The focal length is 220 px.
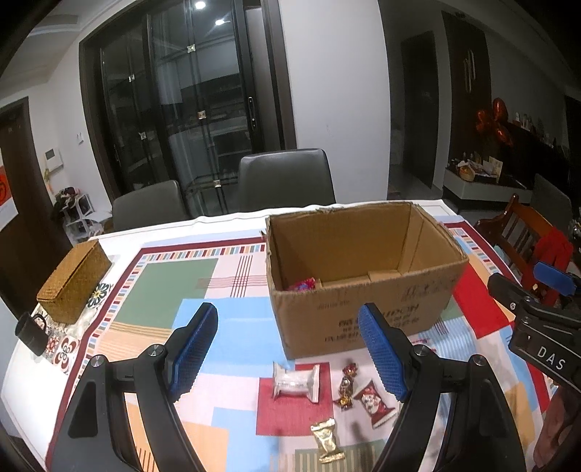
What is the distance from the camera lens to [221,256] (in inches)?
19.79

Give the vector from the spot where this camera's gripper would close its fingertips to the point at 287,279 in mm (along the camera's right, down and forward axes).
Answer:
(0, 19, 245)

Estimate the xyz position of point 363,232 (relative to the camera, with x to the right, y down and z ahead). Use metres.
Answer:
(0.116, -0.022, 0.331)

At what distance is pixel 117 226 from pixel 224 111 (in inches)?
36.89

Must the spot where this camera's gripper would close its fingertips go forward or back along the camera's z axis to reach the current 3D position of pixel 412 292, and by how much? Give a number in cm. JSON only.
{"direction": "forward", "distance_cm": 7.6}

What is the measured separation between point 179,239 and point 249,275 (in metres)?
0.289

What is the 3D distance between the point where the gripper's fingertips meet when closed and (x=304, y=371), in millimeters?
167

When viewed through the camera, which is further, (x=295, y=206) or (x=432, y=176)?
(x=432, y=176)

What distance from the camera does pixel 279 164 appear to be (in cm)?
84.9

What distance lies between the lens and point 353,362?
0.877ft

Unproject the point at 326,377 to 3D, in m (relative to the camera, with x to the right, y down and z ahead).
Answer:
(0.051, 0.172, 0.256)

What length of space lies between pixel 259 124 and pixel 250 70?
365 mm

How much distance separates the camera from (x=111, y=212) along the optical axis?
4.819 feet

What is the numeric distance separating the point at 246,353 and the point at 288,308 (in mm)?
150

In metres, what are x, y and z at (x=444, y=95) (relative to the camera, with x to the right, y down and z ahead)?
(1.692, -1.631, 1.535)

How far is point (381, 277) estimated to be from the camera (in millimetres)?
372

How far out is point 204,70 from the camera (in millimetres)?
998

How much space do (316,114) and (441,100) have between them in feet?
6.096

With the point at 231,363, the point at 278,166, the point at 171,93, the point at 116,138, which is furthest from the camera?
the point at 116,138

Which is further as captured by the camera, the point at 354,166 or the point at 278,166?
the point at 354,166

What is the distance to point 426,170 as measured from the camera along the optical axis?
94.92 inches

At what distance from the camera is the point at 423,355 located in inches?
2.62

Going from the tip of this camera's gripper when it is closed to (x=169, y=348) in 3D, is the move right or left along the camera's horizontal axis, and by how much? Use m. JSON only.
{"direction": "left", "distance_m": 0.046}

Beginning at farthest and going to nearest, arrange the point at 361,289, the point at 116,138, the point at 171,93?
the point at 116,138
the point at 171,93
the point at 361,289

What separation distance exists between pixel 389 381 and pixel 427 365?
0.68 inches

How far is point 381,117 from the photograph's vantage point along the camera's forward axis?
1080 millimetres
